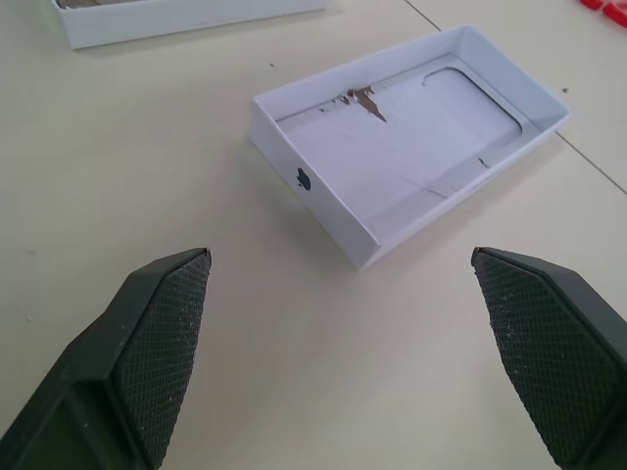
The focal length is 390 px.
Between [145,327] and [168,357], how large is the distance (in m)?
0.012

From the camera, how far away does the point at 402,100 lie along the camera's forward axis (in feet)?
0.997

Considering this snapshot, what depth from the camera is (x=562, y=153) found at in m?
0.334

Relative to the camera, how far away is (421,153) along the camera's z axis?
28.2cm

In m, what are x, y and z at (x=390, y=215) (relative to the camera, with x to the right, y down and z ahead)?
(0.052, -0.012, 0.242)

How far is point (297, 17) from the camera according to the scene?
32.4 cm

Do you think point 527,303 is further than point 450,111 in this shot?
No

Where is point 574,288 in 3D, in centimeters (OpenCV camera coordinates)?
(5.1, 1.0, 7.3)

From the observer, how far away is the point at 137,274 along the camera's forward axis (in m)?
0.075

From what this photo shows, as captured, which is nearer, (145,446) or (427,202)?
(145,446)

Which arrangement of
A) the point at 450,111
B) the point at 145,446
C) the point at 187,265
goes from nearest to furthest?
the point at 145,446, the point at 187,265, the point at 450,111

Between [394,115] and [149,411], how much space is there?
10.78 inches

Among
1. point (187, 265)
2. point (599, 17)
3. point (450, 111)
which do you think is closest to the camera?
point (187, 265)

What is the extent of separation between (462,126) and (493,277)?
0.817ft

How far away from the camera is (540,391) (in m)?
0.073

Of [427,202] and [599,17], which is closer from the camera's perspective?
[427,202]

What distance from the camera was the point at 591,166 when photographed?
13.15 inches

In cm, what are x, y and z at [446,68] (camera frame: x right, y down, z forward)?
(12.3, -14.8, 34.0)

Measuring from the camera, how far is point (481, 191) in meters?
0.288

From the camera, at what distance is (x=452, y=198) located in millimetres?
229

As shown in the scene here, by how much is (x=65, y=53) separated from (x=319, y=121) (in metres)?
0.175

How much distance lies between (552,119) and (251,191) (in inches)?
10.34
